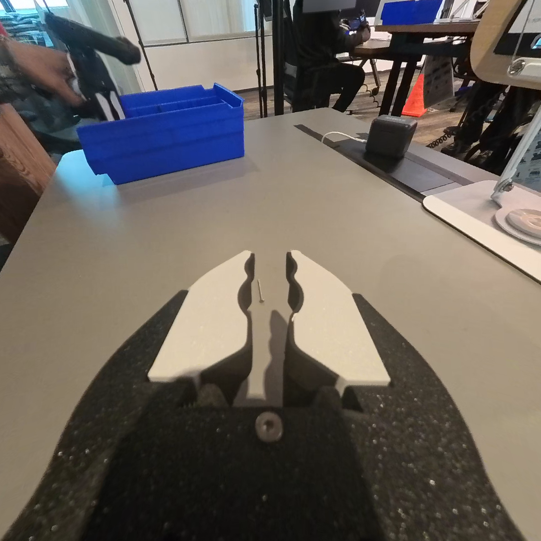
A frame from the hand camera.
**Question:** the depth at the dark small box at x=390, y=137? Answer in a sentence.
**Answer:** Along the camera's viewing axis, the dark small box at x=390, y=137 is 437 mm out.

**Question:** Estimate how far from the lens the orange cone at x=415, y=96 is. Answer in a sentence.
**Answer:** The orange cone at x=415, y=96 has a depth from the camera of 2931 mm.

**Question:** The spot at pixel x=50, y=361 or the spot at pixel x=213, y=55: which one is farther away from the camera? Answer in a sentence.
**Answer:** Between the spot at pixel x=50, y=361 and the spot at pixel x=213, y=55, the one lying at greater depth is the spot at pixel x=213, y=55.

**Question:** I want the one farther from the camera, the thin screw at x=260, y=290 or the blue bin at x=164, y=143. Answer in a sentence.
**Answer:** Measured from the camera, the farther of the thin screw at x=260, y=290 and the blue bin at x=164, y=143 is the blue bin.

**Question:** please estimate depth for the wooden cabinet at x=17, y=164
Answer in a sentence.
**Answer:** Measured from the camera, the wooden cabinet at x=17, y=164 is 563 mm away.

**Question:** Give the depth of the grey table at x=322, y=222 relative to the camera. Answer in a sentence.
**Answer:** Relative to the camera, the grey table at x=322, y=222 sits at a depth of 329 mm.

